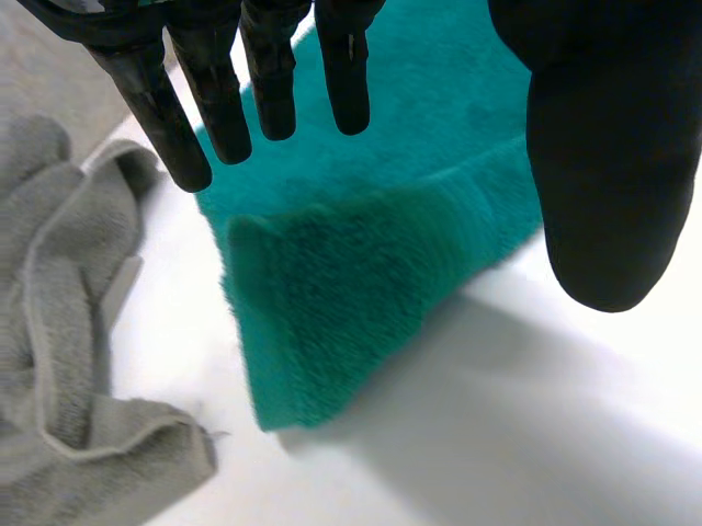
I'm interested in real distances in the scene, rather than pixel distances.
how far apart the spot at <262, 414> and the spot at <305, 475> 2.9cm.
Please verify whether the lens is less than 22cm from the spot at <622, 369>. (Y/N) Y.
Taking depth into account, what's the distance between the spot at <79, 69> and the spot at <524, 443>? 73.0cm.
Not the pixel distance, the real one: how far is the spot at <418, 486> from the spot at <631, 467>? 6.5cm.
Which is nearer to the camera, would you say: the spot at <631, 467> or the spot at <262, 414>? The spot at <631, 467>.
Depth reading at the spot at <305, 475>? 16.9cm.
